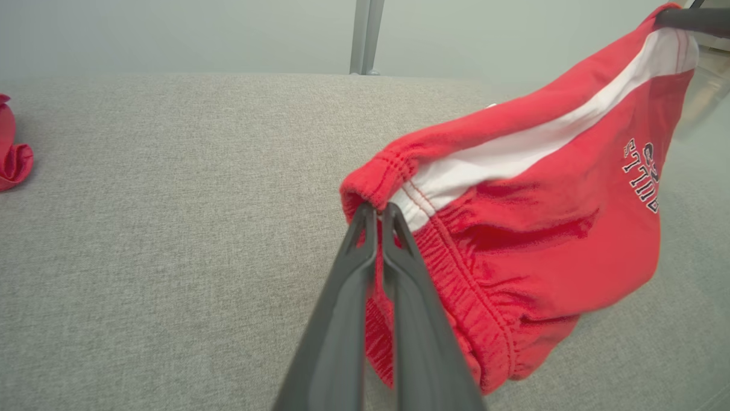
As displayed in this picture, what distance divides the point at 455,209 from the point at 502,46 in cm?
83.9

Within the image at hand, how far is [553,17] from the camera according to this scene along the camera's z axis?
738 millimetres

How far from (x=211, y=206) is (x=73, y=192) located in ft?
0.305

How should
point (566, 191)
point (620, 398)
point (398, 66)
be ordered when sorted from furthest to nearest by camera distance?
1. point (398, 66)
2. point (620, 398)
3. point (566, 191)

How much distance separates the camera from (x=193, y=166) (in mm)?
221

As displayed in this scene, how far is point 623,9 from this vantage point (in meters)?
0.776

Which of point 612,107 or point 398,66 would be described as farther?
point 398,66

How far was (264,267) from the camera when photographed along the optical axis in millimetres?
177

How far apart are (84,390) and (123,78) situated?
1.036 feet

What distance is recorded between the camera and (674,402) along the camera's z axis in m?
0.182

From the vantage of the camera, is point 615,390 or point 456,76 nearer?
point 615,390

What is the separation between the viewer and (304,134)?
0.880ft

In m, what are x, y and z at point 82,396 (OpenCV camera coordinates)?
(-0.127, 0.086, 0.126)

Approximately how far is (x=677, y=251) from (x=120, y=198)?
0.456 metres

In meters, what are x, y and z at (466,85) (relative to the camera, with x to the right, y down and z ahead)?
(0.154, -0.182, 0.437)

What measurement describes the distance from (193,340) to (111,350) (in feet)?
0.123

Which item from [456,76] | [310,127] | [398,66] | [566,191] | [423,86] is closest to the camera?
[566,191]

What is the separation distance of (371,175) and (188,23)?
636mm

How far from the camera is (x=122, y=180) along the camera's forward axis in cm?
20.2

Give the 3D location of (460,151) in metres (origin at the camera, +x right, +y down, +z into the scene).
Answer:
(0.038, -0.021, 0.116)

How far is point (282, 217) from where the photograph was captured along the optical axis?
202 millimetres

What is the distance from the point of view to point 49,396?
0.402 ft

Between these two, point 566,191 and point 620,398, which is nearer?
point 566,191
